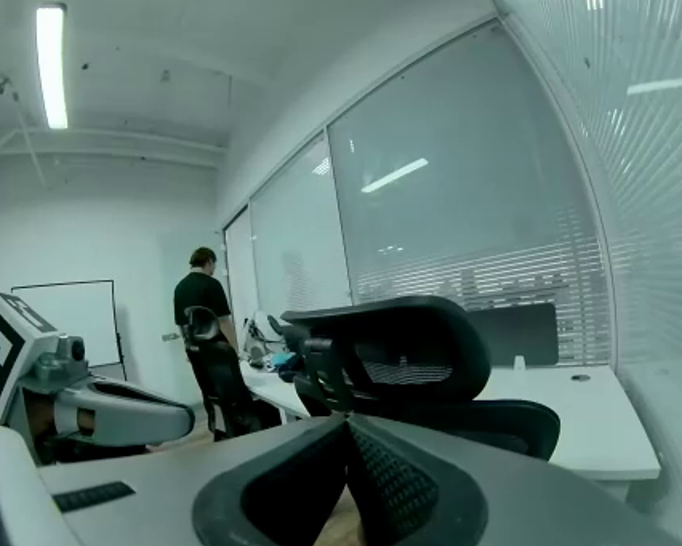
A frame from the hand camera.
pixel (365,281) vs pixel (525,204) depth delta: 59 cm
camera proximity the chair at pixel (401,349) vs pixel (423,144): the chair at pixel (401,349)
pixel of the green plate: green plate not found
